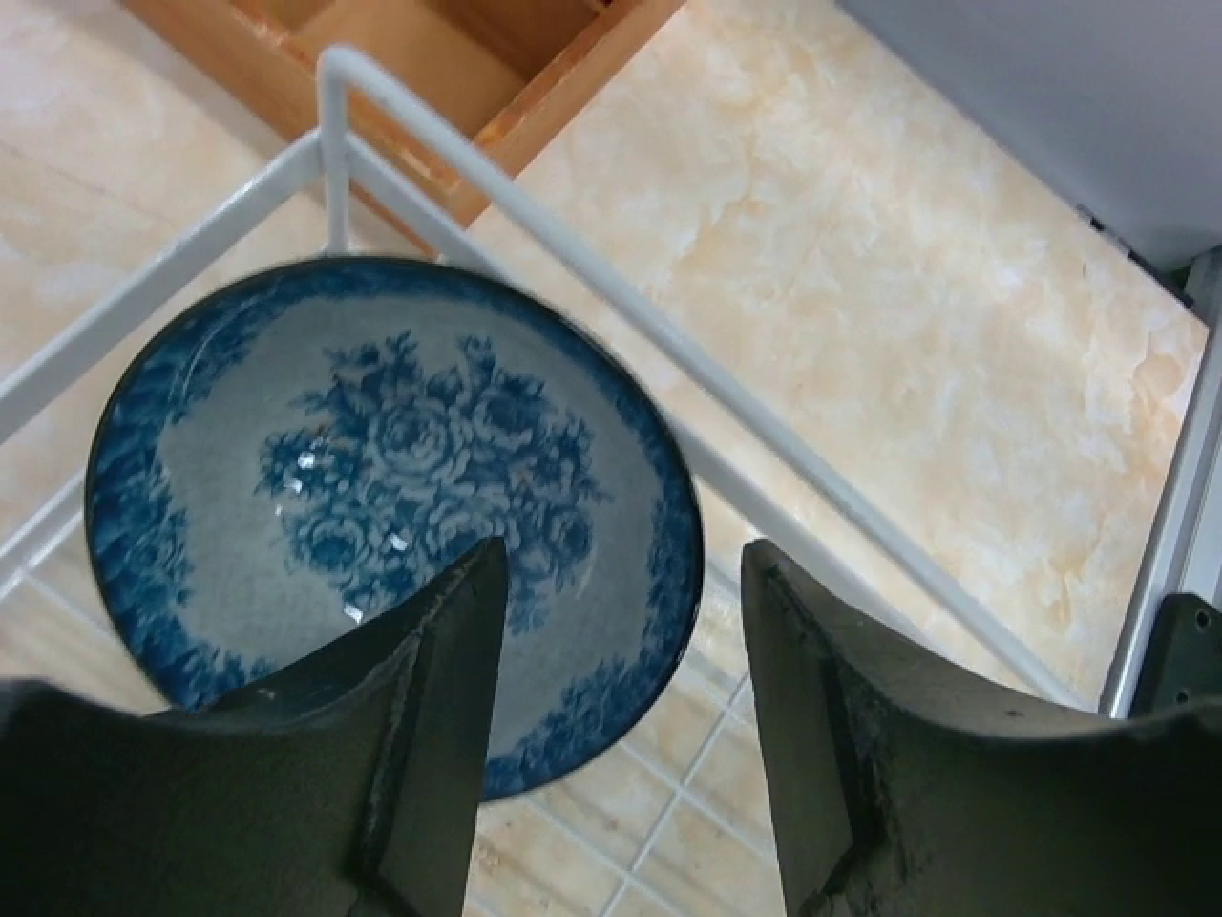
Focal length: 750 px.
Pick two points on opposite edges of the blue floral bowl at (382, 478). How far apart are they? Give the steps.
Physical span ~ 11.9 cm
Edge pixels: (100, 422), (700, 602)
Span in pixels = sqrt((700 - 100)**2 + (602 - 422)**2) = 626 px
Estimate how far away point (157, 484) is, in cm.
15.0
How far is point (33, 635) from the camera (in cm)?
20.6
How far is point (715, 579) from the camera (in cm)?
27.6
